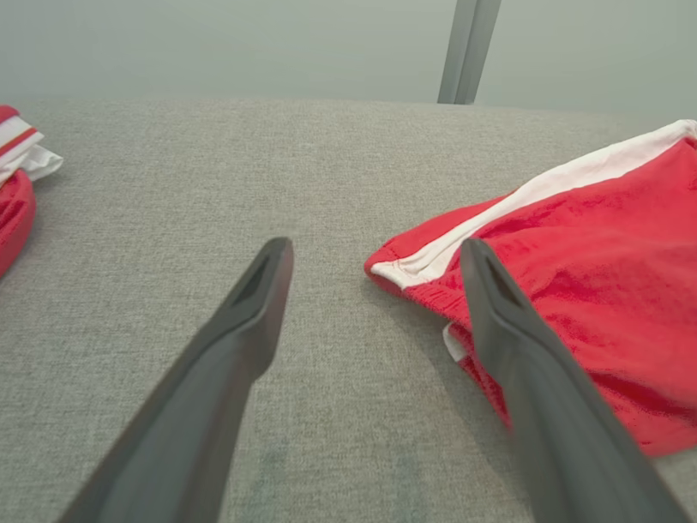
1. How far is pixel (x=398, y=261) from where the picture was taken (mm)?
Around 200 mm
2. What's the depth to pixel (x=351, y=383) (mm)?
Around 173 mm
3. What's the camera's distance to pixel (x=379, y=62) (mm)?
Around 651 mm
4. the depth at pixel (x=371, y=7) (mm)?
Around 588 mm
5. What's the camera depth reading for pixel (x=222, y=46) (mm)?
Around 599 mm
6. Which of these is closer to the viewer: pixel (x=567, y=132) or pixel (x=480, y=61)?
Pixel (x=567, y=132)
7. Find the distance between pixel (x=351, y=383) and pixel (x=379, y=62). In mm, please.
Around 607 mm
